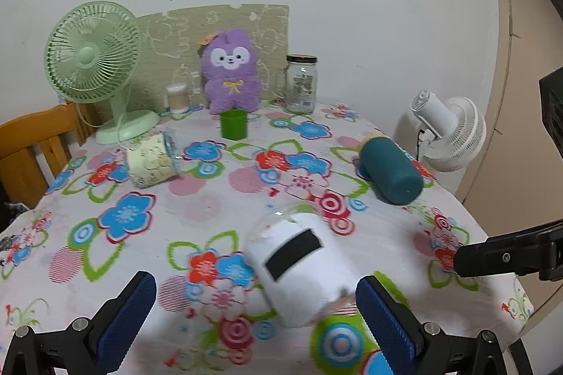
Q: If the green cup at (233,121) started tipping sideways toward the green fan at (94,45), which side of the green cup at (233,121), right or left as the camera sees it, would need a brace?
A: left
Q: If I add a logo on one half, which half makes it overlap the green fan at (94,45), right or left?
A: left
Q: Consider two statements: the white fan at (453,139) is to the right of the green cup at (233,121), and the white fan at (453,139) is to the left of the green cup at (233,121). Which statement holds, the first claim or the second claim?
A: the first claim
Q: If this photo were converted to a disparity image with closer points shown lighter, which would be darker, the green fan at (94,45) or the white fan at (453,139)?
A: the white fan
